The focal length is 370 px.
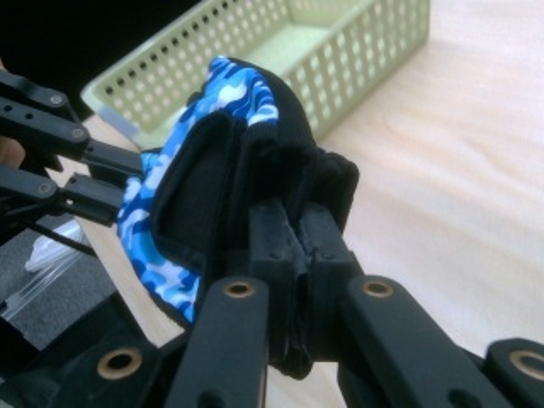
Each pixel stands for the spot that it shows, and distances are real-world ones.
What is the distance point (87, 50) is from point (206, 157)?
1.010m

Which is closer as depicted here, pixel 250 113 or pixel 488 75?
pixel 250 113

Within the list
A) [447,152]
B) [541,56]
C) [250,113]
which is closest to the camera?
[250,113]

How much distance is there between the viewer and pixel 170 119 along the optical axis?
0.422 meters

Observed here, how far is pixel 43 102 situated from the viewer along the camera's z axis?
175mm

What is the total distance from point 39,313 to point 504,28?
143.2cm

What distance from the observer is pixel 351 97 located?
0.322 m

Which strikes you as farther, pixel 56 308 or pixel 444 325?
pixel 56 308

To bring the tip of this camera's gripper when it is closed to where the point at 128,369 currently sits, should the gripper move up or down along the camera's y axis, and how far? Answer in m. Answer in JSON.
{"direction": "down", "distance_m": 0.017}

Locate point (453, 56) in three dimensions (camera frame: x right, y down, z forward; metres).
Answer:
(0.160, -0.130, 0.335)

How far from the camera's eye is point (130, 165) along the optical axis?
6.73 inches

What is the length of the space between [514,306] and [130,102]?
37.5cm

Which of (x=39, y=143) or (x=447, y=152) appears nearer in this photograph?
(x=39, y=143)

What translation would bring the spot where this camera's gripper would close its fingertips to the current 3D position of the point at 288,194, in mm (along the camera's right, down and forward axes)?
(2, -11, -13)

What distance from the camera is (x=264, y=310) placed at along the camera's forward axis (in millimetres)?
64

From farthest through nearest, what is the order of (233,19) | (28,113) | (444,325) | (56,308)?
(56,308), (233,19), (444,325), (28,113)

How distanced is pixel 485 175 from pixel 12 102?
28.0cm

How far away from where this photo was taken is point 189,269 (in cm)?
11.2

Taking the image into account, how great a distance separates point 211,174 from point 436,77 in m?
0.286

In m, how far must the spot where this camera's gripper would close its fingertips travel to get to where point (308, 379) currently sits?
0.132

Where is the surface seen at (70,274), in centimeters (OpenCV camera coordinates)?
(-72.7, 25.5, 128.3)

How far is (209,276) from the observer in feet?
0.316

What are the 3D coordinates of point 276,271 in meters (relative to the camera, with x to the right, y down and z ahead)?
(0.001, 0.014, 0.076)

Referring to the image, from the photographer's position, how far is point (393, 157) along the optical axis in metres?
0.287

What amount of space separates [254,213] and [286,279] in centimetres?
2.3

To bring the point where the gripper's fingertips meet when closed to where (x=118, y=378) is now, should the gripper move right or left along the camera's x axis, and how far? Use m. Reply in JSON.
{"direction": "left", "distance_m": 0.025}

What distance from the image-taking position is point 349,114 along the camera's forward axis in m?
0.331
